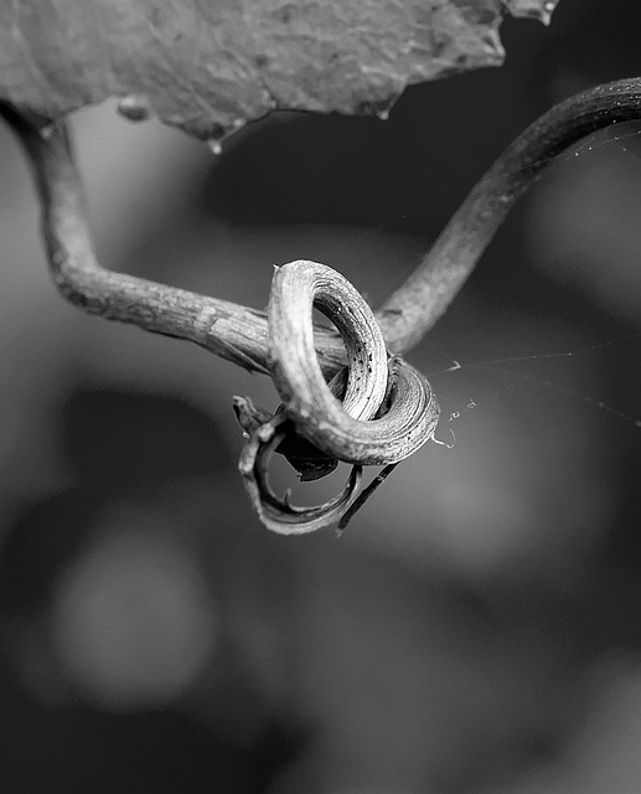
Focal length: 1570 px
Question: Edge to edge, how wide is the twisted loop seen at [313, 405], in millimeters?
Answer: 15 mm.

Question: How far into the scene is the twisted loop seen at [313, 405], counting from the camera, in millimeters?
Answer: 114 mm.

